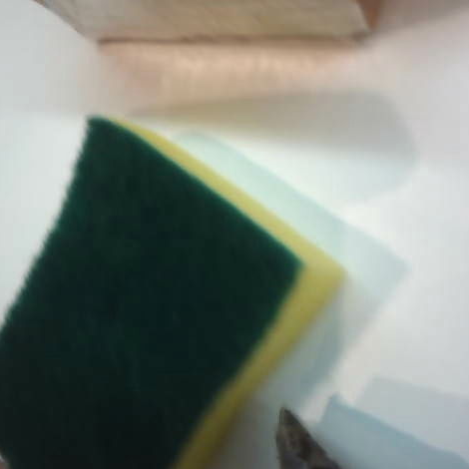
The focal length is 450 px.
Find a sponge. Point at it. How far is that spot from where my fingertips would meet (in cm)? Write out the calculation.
Where the fingertips would meet: at (135, 414), depth ≈ 9.6 cm
Sponge: at (167, 293), depth ≈ 10.4 cm
Forward = object depth - fingertip depth = 10.4 - 9.6 = 0.8 cm
Right of the fingertips ≈ 0.6 cm
Down from the fingertips ≈ -2.4 cm
Straight-line distance = √(forward² + right² + down²) = √(0.8² + 0.6² + (-2.4)²) = 2.6 cm
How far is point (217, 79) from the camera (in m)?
0.132
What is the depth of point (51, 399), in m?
0.124
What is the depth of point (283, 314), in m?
0.094
